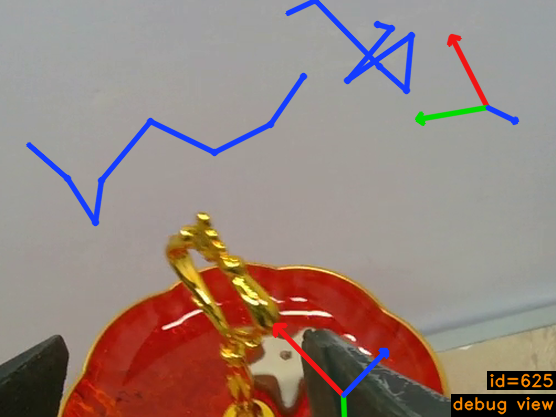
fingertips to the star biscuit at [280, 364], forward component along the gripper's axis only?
about 3.0 cm

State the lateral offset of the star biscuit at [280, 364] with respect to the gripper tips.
right: 3.7 cm

